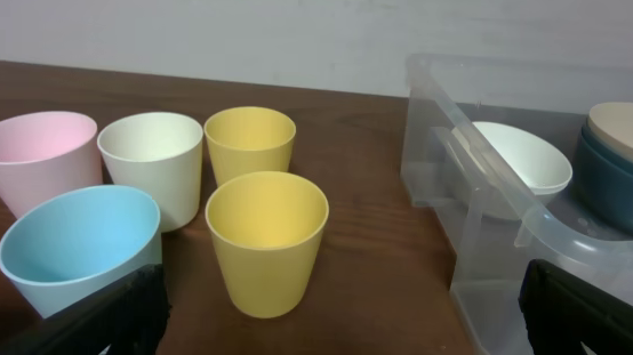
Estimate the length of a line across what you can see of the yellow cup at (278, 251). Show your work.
True size: about 9.9 cm
Endpoints: (255, 173), (294, 306)
Size in the image = sqrt((294 - 255)^2 + (306 - 173)^2) = 139 px
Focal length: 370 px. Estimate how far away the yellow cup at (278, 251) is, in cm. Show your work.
Depth = focal length * true size / size in the image = 370 * 9.9 / 139 = 26.4 cm
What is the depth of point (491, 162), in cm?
21.6
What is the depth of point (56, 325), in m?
0.063
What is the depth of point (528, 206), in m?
0.184
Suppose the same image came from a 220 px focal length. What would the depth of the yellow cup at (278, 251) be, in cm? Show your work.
Depth = focal length * true size / size in the image = 220 * 9.9 / 139 = 15.7 cm
